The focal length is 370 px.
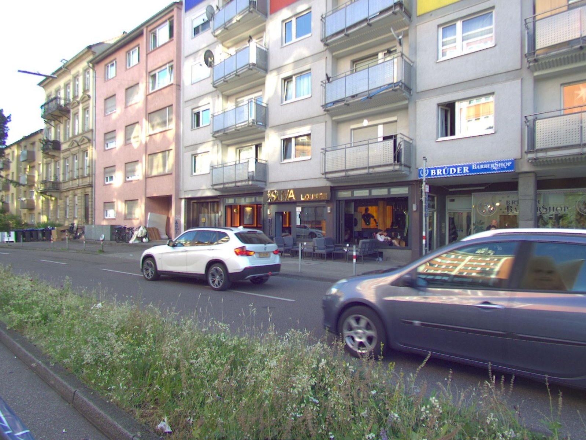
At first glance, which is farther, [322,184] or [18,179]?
[18,179]

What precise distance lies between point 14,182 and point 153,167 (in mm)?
34521

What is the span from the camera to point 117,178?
1147 inches

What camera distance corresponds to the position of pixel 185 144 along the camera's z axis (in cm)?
2294

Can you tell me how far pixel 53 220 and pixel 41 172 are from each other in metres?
6.36

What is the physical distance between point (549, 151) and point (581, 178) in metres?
3.61

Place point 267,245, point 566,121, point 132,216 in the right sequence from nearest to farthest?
point 267,245, point 566,121, point 132,216

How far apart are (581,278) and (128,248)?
80.4ft

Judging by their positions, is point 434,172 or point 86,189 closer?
point 434,172

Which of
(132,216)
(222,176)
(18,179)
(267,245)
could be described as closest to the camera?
(267,245)

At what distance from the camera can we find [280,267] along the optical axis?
8328 mm

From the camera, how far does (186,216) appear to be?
2327 centimetres

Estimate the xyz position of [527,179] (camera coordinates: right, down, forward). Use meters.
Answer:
(7.40, -1.26, 11.78)

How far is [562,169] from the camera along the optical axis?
11.6 metres

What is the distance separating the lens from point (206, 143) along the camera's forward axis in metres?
21.8

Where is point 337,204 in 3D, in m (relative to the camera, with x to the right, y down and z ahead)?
(1.99, -0.65, 16.25)

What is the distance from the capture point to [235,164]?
68.4ft

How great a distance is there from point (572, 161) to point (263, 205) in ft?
41.7

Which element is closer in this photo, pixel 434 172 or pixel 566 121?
pixel 566 121

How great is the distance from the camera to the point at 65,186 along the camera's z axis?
3610 centimetres

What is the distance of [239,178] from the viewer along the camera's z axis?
18360mm

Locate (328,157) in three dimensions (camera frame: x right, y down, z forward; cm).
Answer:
(147, -253, 1538)

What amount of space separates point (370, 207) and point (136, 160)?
58.0ft
